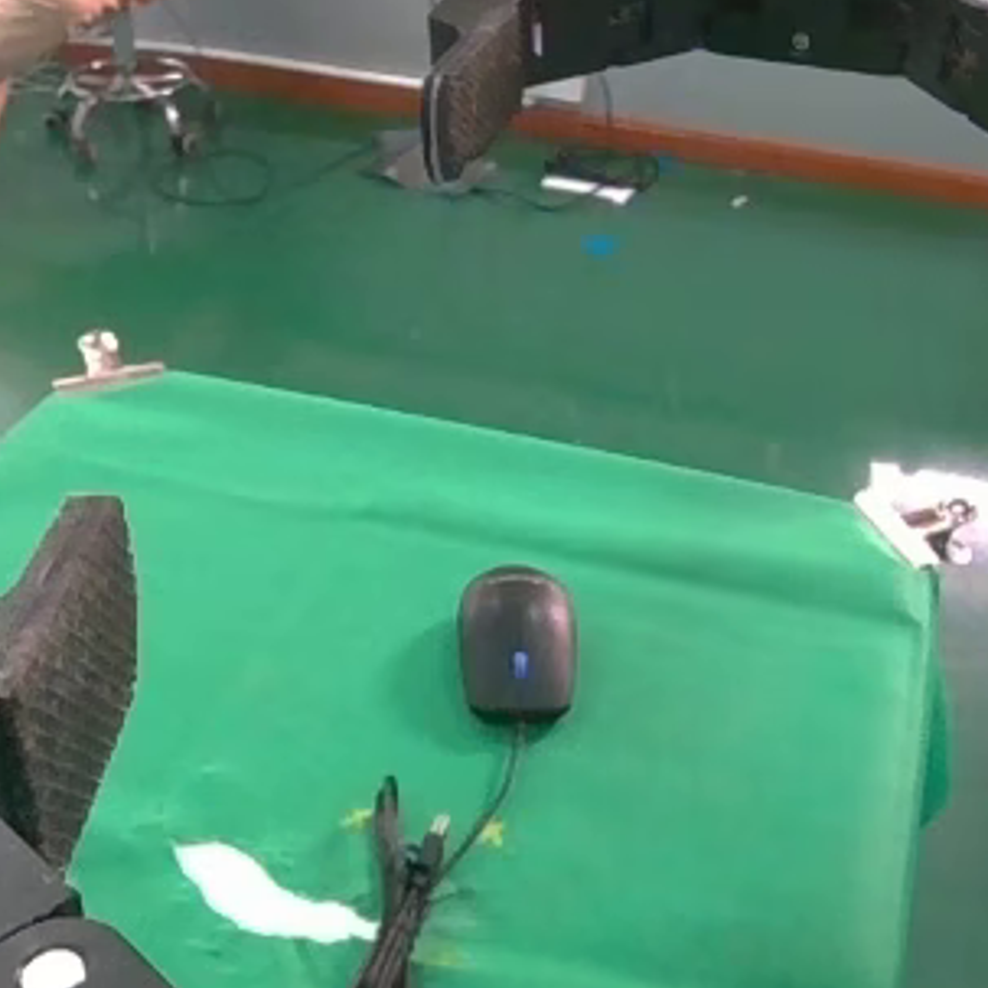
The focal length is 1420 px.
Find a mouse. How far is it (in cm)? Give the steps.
Pixel: (516, 643)
Edges: (518, 568), (518, 725)
Apparent size = 725 − 568 = 157 px
True size ≈ 7.9 cm
Distance = focal length × true size ÷ apparent size = 1420 × 7.9 ÷ 157 = 71.5 cm
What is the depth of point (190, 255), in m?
3.09
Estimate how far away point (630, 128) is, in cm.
361.2
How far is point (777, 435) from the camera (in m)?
2.52
